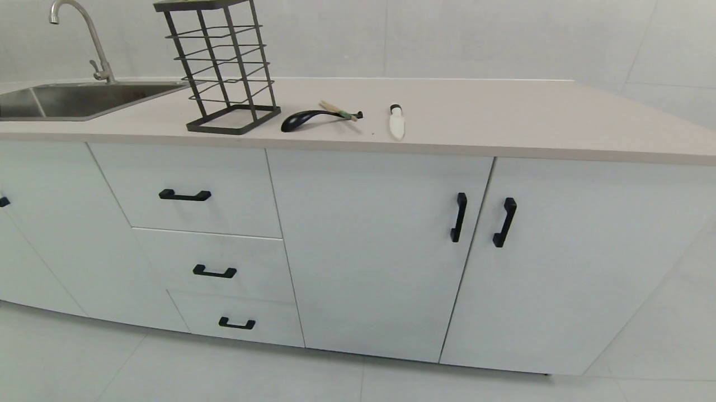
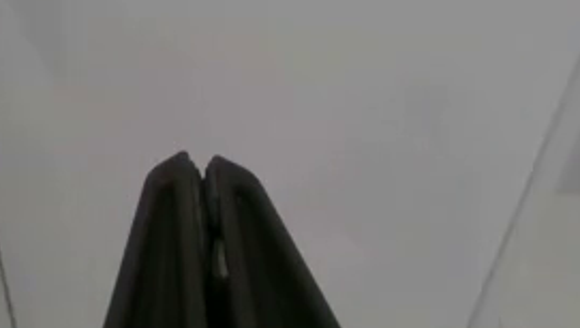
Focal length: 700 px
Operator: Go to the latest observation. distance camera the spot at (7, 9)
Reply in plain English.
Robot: By my estimate, the spot at (7, 9) is 15.8 in from the camera.
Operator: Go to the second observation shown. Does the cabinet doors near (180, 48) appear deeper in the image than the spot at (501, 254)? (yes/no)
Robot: No.
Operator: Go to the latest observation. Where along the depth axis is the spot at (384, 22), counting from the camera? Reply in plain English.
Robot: By my estimate, the spot at (384, 22) is 16.5 in from the camera.
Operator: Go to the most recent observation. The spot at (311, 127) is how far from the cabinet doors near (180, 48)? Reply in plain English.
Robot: The cabinet doors near (180, 48) and the spot at (311, 127) are 3.9 in apart.
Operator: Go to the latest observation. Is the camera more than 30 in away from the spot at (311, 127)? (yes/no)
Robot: No.
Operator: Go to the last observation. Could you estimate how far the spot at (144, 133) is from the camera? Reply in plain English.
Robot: The camera is separated from the spot at (144, 133) by 18.2 in.
